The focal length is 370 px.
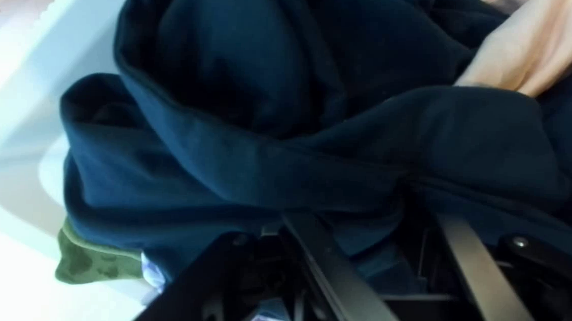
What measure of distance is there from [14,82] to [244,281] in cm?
17.5

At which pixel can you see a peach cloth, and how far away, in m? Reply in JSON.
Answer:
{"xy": [528, 48], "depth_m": 0.175}

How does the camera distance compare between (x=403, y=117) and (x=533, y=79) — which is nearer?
(x=403, y=117)

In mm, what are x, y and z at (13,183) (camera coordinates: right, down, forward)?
(-165, 14, 226)

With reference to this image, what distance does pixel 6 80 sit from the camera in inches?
7.69

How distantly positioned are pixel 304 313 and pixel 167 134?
0.07m

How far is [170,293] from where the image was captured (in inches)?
3.57

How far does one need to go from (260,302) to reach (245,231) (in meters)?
0.03

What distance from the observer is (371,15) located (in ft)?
0.45

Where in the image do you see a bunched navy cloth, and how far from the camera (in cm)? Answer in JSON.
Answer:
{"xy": [244, 164], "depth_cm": 11.5}

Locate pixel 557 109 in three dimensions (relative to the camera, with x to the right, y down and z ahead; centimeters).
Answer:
(12.6, -2.4, 17.3)

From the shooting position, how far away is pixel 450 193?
12.8cm

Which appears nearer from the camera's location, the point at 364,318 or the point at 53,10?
the point at 364,318

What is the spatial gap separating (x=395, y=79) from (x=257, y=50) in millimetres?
59

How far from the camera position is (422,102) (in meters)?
0.12

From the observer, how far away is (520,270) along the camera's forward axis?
11.4 centimetres

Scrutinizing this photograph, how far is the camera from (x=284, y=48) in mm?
120

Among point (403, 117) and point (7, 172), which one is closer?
point (403, 117)

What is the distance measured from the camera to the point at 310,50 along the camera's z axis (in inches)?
4.98
